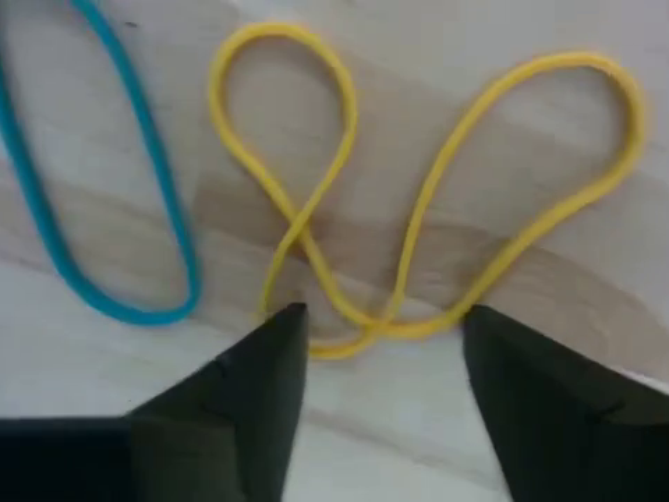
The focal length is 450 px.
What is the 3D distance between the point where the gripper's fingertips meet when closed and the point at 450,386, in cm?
2.6

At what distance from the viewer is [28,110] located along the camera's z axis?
0.09 metres

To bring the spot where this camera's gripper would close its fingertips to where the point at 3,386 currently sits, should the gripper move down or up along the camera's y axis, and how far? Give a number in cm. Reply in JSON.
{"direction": "down", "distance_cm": 2.0}

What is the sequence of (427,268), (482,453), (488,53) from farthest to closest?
(482,453) > (427,268) > (488,53)

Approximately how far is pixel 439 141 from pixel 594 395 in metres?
0.05

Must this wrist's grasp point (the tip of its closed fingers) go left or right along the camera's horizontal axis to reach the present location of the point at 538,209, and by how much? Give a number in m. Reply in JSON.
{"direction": "right", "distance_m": 0.029}

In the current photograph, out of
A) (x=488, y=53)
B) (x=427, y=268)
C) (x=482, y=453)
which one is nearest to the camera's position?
(x=488, y=53)

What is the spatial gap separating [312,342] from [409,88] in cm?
6.4

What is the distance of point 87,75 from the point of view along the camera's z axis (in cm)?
9.1

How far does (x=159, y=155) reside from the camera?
95mm

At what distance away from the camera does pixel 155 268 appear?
4.32 inches

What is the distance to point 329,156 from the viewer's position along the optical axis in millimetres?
95

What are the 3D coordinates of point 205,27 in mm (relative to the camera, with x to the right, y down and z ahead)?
(-24, -42, 86)

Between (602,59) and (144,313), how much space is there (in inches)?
4.49

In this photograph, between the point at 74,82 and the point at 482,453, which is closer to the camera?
the point at 74,82

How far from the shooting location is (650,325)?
0.346 feet

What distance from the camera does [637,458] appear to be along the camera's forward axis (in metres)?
0.05

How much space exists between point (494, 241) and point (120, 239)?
0.279 feet

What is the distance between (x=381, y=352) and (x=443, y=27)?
7.5 centimetres

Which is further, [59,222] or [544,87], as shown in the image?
[59,222]

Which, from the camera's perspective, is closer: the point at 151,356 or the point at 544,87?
the point at 544,87

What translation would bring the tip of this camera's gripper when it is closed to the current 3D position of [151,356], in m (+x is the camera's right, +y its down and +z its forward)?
(-0.063, 0.009, 0.013)

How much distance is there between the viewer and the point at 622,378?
67 mm

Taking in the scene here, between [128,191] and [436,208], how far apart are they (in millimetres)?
67

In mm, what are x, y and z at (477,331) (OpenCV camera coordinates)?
(30, 17, 95)

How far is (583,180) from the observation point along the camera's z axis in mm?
92

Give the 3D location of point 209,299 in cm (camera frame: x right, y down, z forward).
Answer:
(-3.0, 1.2, 11.2)
